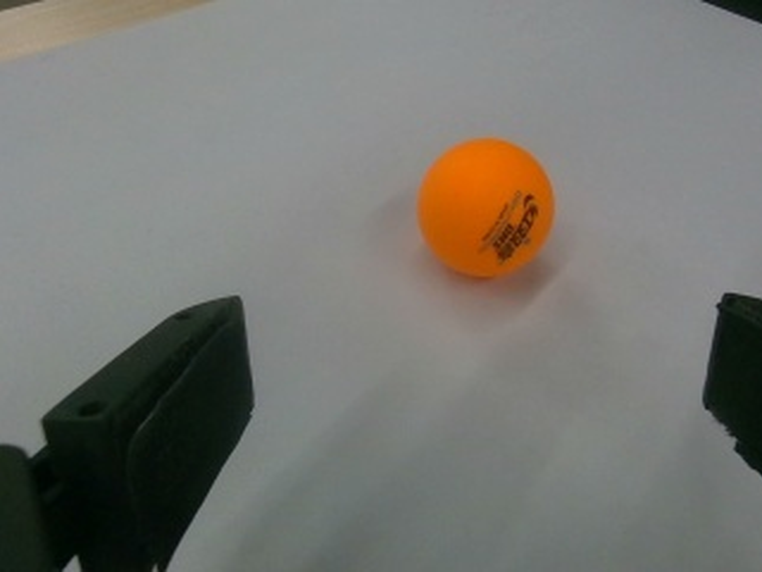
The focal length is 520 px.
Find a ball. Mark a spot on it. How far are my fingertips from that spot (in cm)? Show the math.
Where the fingertips would meet: at (470, 320), depth ~ 11.4 cm
Ball: at (486, 208), depth ~ 13.6 cm
Forward = object depth - fingertip depth = 13.6 - 11.4 = 2.2 cm
Right of the fingertips ~ 0.6 cm
Down from the fingertips ~ -2.8 cm
Distance = sqrt(forward**2 + right**2 + down**2) = sqrt(2.2**2 + 0.6**2 + (-2.8)**2) = 3.6 cm
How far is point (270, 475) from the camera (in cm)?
12.3
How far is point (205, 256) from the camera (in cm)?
16.2
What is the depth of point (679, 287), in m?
0.167
